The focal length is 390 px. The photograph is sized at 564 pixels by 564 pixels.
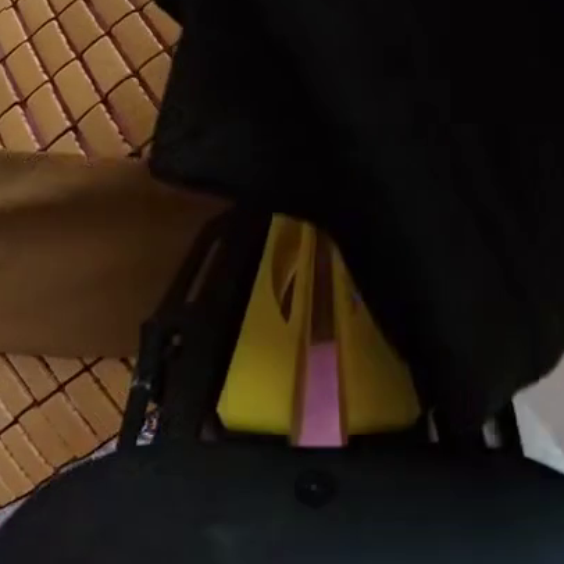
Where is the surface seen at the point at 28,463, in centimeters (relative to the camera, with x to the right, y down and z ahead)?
(-18.2, 14.2, 24.5)

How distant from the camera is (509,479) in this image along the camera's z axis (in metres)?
0.050

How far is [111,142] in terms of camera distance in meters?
0.231

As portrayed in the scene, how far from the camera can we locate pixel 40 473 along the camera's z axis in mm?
246

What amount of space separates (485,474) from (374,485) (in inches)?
0.64

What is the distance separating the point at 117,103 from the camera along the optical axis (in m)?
0.228

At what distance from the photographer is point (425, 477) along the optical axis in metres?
0.051

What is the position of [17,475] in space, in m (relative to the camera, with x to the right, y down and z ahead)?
(-0.195, 0.157, 0.247)

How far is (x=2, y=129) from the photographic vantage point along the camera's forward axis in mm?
226

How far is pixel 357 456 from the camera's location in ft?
0.177

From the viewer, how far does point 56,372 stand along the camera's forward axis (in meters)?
0.239

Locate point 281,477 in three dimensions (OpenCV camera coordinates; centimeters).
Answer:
(0.0, 2.7, 5.3)

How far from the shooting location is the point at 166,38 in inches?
8.85
